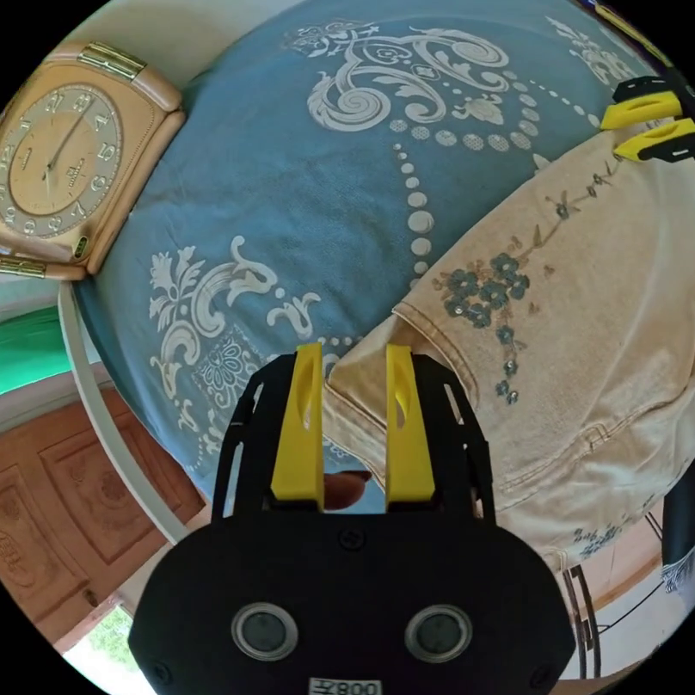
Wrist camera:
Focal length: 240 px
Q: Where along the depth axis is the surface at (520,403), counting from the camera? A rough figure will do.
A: 15 cm
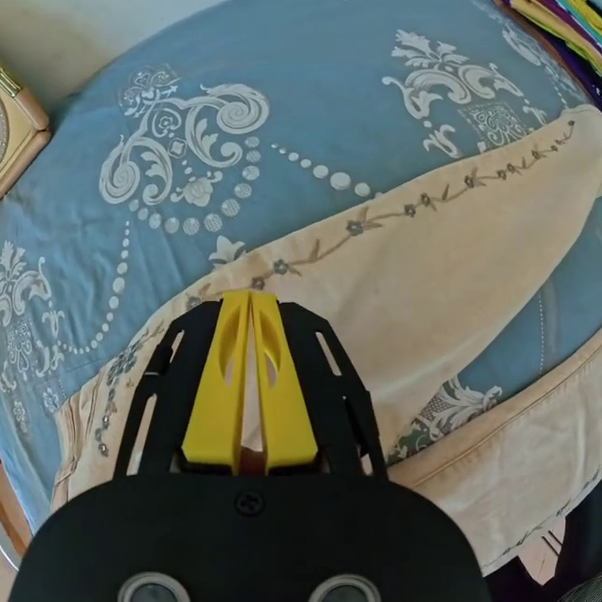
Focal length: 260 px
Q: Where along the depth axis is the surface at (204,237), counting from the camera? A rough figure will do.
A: 25 cm
